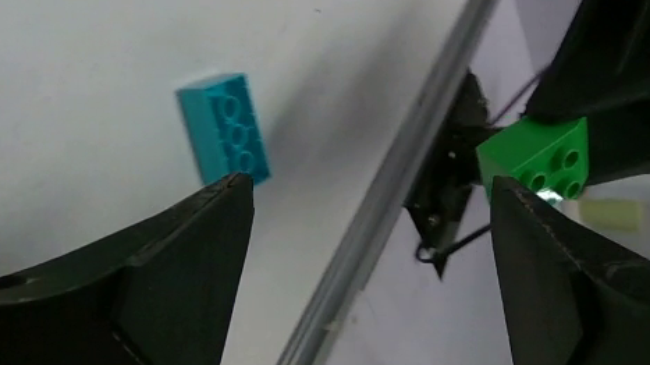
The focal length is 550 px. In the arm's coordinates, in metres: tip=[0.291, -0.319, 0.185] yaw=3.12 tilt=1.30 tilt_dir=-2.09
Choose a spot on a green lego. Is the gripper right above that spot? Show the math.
Green lego: at (546, 156)
Spot straight below the gripper: (44, 186)
Offset right in the picture ~ 0.067 m
Offset up in the picture ~ 0.010 m
Picture right, in the arm's axes = (cos(yaw), sin(yaw)) = (cos(3.12), sin(3.12)) = (-1.000, 0.022)
Picture up, in the arm's axes = (-sin(yaw), cos(yaw)) = (-0.022, -1.000)
Move = offset right * picture right + offset up * picture up = 0.067 * (-1.000, 0.022) + 0.010 * (-0.022, -1.000) = (-0.067, -0.009) m
Target = tip + move = (0.291, -0.319) + (-0.067, -0.009) = (0.224, -0.328) m
Distance to move = sqrt((-0.067)**2 + (-0.009)**2) = 0.068 m
Lined up (within 0.02 m)? 0.068 >= 0.02, so no
